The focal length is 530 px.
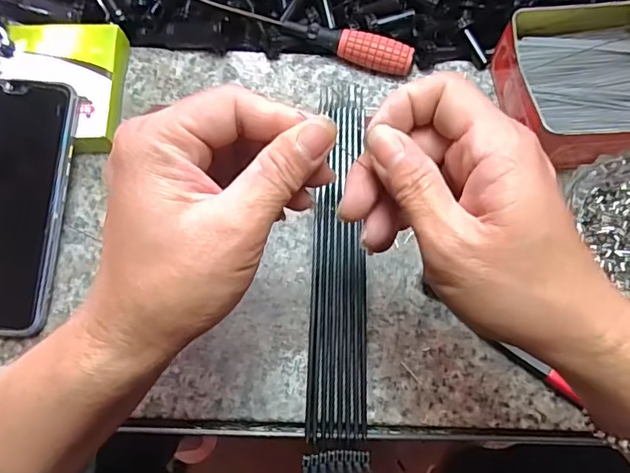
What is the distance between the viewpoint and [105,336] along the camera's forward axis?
7.31 inches

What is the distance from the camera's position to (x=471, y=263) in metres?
0.184

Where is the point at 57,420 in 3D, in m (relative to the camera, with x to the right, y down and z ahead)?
(-0.092, 0.066, 0.191)

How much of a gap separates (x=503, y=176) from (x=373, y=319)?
16.3 cm

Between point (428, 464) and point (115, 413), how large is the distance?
73.8 centimetres

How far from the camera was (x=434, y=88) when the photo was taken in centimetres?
20.3

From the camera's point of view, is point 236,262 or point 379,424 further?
point 379,424

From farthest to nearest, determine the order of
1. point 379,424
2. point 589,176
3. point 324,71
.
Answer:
point 324,71, point 589,176, point 379,424

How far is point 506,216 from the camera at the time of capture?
18.2cm

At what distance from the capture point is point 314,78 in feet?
1.275

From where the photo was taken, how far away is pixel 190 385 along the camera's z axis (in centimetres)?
31.1

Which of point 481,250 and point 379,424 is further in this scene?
point 379,424

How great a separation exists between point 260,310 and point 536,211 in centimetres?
19.1

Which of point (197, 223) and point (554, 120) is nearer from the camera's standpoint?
point (197, 223)

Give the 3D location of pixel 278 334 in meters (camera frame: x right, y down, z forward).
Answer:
(-0.022, 0.060, 0.324)

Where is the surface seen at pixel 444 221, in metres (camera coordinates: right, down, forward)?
(0.047, -0.005, 0.190)

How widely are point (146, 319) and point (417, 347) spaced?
0.189m

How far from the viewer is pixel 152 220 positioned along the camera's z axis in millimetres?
182

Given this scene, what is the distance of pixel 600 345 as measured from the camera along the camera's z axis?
0.187 m

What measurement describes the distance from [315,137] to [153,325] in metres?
0.089

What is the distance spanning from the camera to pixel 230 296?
7.44 inches

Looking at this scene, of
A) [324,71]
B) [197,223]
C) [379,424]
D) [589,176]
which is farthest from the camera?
[324,71]

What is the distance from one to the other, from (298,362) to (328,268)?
0.194 ft
